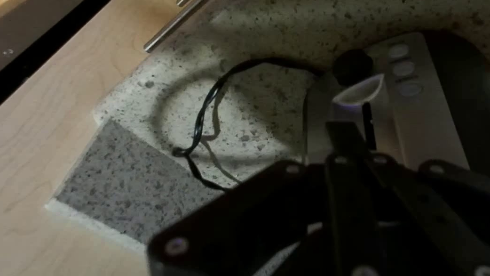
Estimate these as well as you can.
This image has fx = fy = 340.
The black knob is roughly 3 cm across.
The estimated depth of the black knob from the camera is 24 cm.
